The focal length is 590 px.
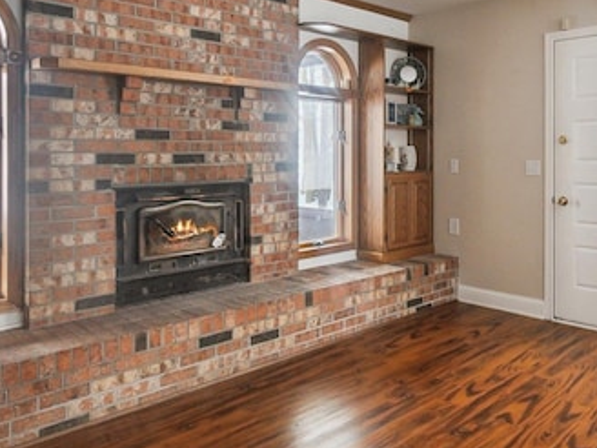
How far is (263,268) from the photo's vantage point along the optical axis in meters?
4.17

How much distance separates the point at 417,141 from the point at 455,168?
0.45m

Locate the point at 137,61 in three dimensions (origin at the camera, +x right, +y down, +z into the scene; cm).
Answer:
(-89, -92, 343)

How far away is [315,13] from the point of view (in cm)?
449

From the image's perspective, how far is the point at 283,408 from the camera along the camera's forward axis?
3005 millimetres

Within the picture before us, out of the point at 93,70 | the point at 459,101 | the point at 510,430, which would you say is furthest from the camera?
the point at 459,101

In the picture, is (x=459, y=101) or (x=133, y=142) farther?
(x=459, y=101)

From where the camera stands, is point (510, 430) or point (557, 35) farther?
point (557, 35)

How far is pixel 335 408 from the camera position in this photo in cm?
298

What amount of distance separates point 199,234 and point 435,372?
67.1 inches

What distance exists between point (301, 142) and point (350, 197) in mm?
644

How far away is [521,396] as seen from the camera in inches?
118

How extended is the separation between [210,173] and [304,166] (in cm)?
103

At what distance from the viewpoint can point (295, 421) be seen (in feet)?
9.36

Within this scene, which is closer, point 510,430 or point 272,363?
point 510,430

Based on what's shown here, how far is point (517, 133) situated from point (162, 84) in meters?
2.69

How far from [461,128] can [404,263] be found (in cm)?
126

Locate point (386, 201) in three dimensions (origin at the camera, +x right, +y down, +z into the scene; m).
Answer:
(0.73, -0.19, 4.77)

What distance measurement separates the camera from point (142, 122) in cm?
353

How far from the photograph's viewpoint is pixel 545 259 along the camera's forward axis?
4359mm

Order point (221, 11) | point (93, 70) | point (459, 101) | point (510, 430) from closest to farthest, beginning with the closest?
point (510, 430)
point (93, 70)
point (221, 11)
point (459, 101)

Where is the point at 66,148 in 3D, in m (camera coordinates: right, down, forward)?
(-1.20, -0.40, 3.24)

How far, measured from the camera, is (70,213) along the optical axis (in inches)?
129
